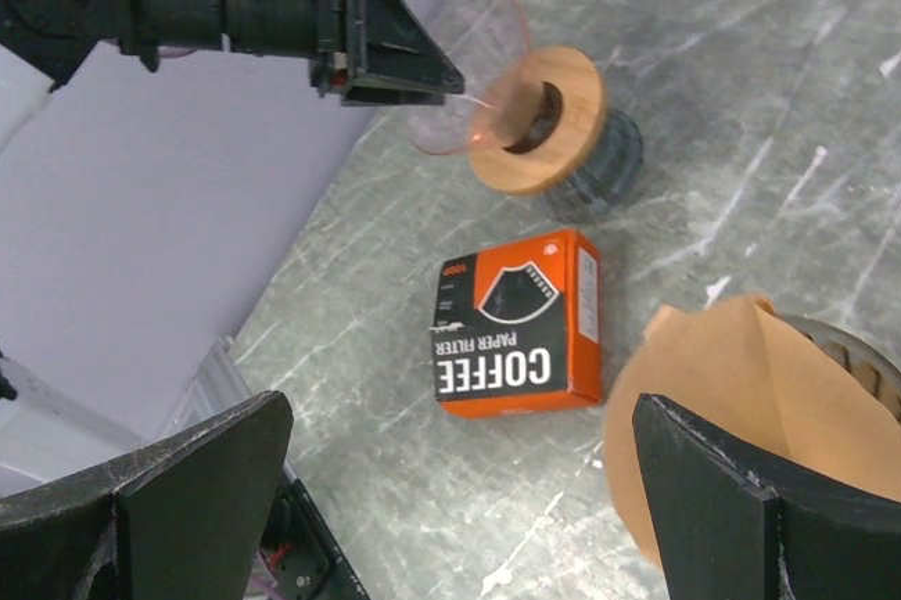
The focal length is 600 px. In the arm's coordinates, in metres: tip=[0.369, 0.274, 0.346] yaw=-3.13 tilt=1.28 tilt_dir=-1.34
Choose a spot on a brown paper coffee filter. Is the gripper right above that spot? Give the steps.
Brown paper coffee filter: pixel (725, 359)
Where the gripper would land: (766, 489)
Gap right in the image ≈ 0.032 m (measured in the arm's xy plane; from this camera angle, the point appears left of the landing spot)
Gap up in the image ≈ 0.038 m
Image right, in the arm's axes = (cos(yaw), sin(yaw)) = (cos(-3.13), sin(-3.13)) = (-1.000, -0.012)
Image up, in the arm's axes = (-sin(yaw), cos(yaw)) = (0.012, -1.000)
Move = gap right * image right + gap up * image up = 0.032 * (-1.000, -0.012) + 0.038 * (0.012, -1.000) = (-0.032, -0.038) m
New position = tip + move = (0.369, 0.274) + (-0.032, -0.038) = (0.337, 0.236) m
Distance to move = sqrt((-0.032)^2 + (-0.038)^2) = 0.050 m
Lined up (within 0.02 m)? 0.050 >= 0.02, so no
